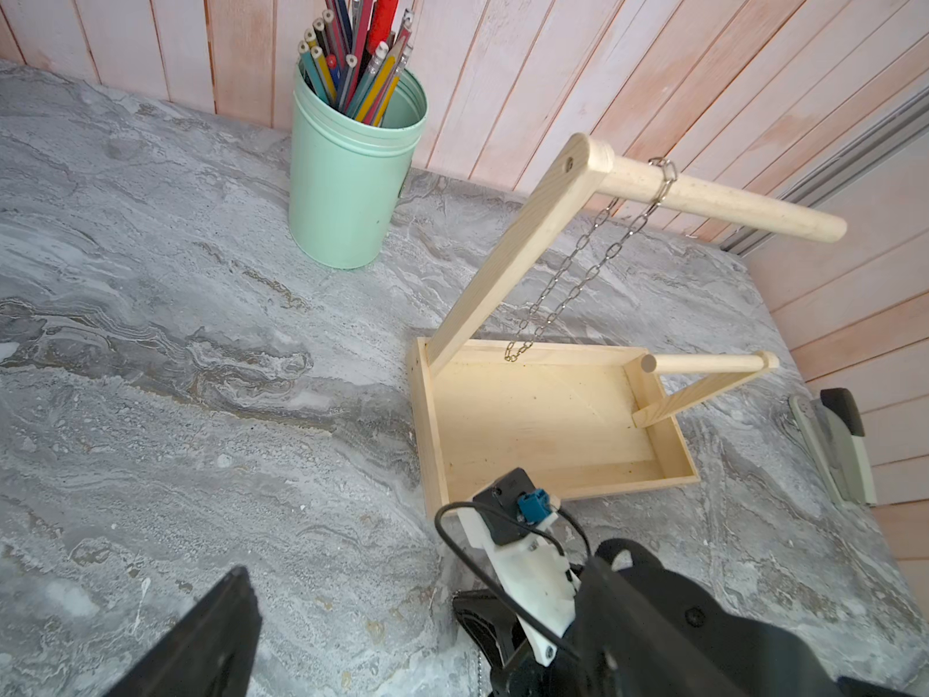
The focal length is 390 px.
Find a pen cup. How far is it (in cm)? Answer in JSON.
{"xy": [350, 158], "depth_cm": 30.8}
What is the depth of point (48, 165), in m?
0.36
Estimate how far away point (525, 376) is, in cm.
43.1
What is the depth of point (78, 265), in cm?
33.1
